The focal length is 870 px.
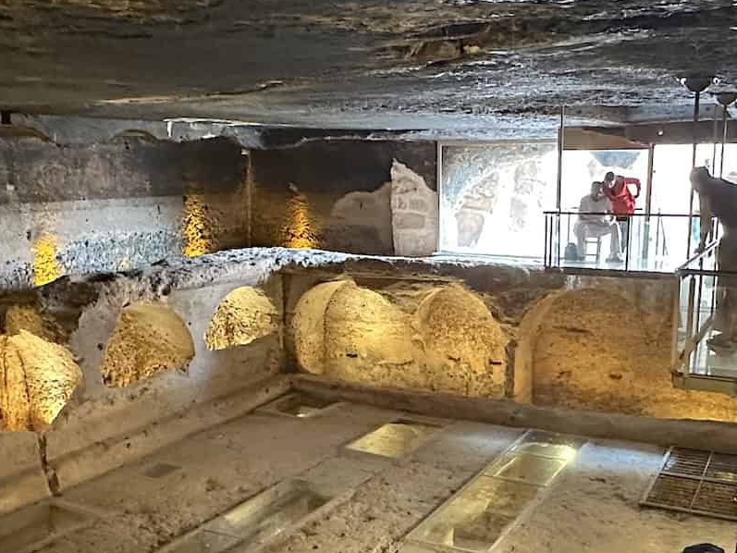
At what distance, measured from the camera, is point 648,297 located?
13442 millimetres

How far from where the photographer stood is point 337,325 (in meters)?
16.0

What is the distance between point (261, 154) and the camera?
16038mm

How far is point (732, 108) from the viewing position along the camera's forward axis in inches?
429

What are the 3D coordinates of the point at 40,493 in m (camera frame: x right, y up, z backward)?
(-3.76, -2.50, -9.95)

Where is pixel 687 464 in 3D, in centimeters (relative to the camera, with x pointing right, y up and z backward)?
(401, -236, -1071)

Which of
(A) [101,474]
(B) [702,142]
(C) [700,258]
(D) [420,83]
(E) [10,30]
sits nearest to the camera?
(E) [10,30]

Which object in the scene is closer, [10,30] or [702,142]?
[10,30]

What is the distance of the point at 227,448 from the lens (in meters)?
11.6

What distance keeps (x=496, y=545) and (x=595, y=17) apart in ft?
19.1

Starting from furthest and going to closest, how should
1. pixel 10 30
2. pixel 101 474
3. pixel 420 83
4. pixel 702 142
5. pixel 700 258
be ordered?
1. pixel 702 142
2. pixel 101 474
3. pixel 700 258
4. pixel 420 83
5. pixel 10 30

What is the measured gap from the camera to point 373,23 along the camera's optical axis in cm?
422

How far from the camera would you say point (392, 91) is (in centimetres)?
759

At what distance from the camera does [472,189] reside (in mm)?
18834

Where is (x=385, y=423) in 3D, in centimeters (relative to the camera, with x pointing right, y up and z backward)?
(25, -218, -1280)

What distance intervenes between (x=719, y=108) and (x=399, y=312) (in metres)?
6.98

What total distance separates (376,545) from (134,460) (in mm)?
4065

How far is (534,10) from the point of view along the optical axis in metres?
3.99

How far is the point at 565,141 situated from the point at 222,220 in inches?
240

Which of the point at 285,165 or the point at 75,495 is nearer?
the point at 75,495

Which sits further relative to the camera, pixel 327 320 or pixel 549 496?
pixel 327 320

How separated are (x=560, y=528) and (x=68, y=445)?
5.90 m

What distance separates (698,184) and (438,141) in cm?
731
